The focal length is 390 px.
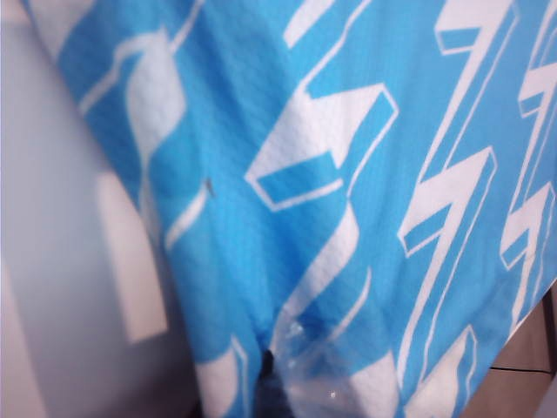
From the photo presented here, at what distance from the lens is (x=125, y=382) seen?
0.291 ft

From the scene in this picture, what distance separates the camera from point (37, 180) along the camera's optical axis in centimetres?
7.6

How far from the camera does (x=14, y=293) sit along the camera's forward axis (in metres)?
0.07

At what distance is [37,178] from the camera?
0.08 meters

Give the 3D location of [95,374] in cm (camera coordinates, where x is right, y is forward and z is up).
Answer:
(-4.1, 8.5, -3.5)

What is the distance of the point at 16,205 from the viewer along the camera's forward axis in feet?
0.24

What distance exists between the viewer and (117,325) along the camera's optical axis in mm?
87

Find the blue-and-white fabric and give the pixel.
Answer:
[332, 174]

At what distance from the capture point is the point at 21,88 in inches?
2.91

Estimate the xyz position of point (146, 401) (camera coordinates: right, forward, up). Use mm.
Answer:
(-32, 92, -44)

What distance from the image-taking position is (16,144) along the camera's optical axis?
0.242 feet

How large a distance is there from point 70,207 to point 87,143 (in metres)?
0.01

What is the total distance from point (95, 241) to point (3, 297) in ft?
0.06
